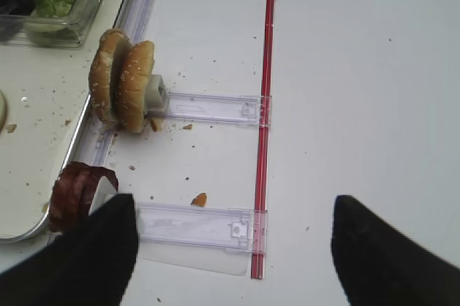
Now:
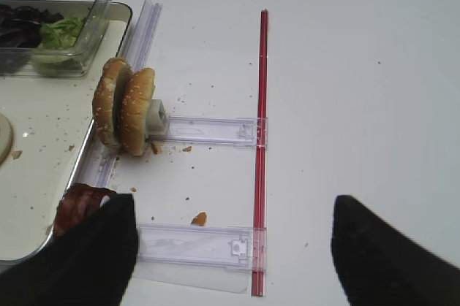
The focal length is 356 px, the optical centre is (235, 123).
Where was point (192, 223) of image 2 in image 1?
[192, 204]
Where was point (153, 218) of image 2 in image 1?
[152, 198]
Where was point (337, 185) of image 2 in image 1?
[341, 168]
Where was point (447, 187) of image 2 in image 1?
[454, 173]
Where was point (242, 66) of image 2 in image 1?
[246, 40]
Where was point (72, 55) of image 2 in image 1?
[67, 25]
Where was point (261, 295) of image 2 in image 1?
[260, 278]
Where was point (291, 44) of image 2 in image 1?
[298, 18]
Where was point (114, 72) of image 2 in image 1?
[111, 45]
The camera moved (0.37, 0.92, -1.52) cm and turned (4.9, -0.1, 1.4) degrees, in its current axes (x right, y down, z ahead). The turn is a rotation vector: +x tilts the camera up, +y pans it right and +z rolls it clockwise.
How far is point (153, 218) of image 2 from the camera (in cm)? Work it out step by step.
In image 1: (152, 198)
Lens distortion: small
With the camera's turn undone = (152, 198) rotated by (-4.9, 0.1, -1.4) degrees = (153, 232)
Disparity in y = 232 - 218 = 14 px
Pixels from centre = 232 - 123 = 109 px
Depth = (focal length * move down - pixels from centre * move ahead) / disparity = (356 * 0.92 - 109 * (-1.52)) / 14 = (327.52 - (-165.68)) / 14 = 493.2 / 14 = 35.2 cm
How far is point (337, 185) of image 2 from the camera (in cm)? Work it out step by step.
In image 1: (341, 168)
Lens distortion: small
With the camera's turn undone = (341, 168) rotated by (-4.9, 0.1, -1.4) degrees = (345, 197)
Disparity in y = 197 - 185 = 12 px
Pixels from centre = 197 - 123 = 74 px
Depth = (focal length * move down - pixels from centre * move ahead) / disparity = (356 * 0.92 - 74 * (-1.52)) / 12 = (327.52 - (-112.48)) / 12 = 440 / 12 = 36.7 cm
